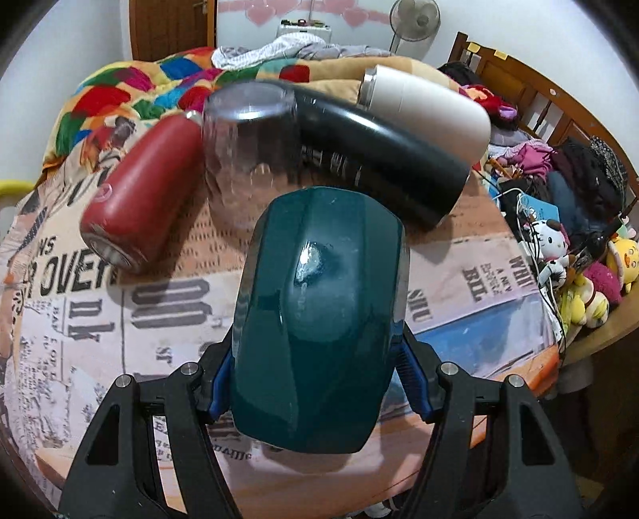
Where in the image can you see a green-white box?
I don't see a green-white box.

Any worktop in view? Answer yes or no.
yes

What depth does the camera see the spot at (257,155) at, in m?
About 0.125 m from the camera.

How much distance separates the camera from the spot at (236,221), in m?
It's 0.160 m away.

